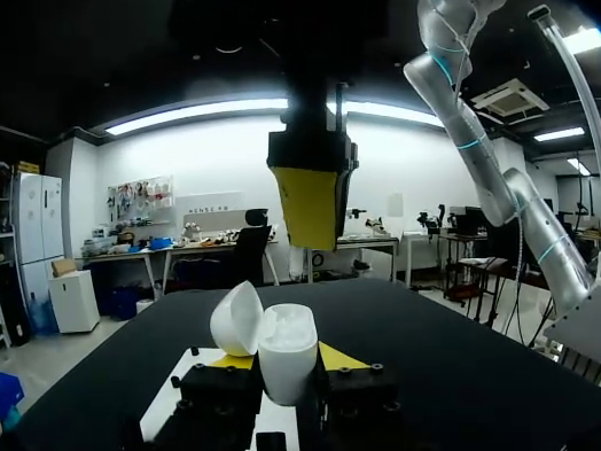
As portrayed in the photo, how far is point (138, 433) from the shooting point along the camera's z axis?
0.10 m

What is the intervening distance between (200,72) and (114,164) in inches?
74.42

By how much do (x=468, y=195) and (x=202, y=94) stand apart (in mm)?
4340

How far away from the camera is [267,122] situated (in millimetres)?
3143

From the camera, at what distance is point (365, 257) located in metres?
3.21

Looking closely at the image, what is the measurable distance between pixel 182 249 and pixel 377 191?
2.59 metres

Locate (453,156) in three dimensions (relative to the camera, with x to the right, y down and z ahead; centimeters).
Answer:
(259.3, -124.4, 342.2)

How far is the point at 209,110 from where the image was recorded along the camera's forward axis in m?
2.66

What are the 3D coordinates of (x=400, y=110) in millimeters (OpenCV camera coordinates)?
(1388, -1629, 2906)

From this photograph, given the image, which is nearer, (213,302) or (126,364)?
(126,364)

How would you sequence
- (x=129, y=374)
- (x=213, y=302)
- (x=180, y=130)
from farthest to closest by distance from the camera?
(x=180, y=130) > (x=213, y=302) > (x=129, y=374)

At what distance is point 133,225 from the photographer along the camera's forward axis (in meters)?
2.84

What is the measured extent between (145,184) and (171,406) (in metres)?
3.48

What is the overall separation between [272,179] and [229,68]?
1.65m

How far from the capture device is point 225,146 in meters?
3.06

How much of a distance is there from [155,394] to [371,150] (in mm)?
3505

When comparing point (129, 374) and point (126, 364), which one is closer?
point (129, 374)

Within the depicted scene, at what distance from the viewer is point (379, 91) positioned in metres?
2.85

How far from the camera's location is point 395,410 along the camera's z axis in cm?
6.2

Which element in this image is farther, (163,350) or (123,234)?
(123,234)

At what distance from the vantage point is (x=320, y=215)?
0.09m

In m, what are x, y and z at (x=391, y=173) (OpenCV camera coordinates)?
(1.300, -0.761, 3.256)

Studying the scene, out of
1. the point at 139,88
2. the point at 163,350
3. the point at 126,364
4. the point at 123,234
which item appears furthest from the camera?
the point at 123,234
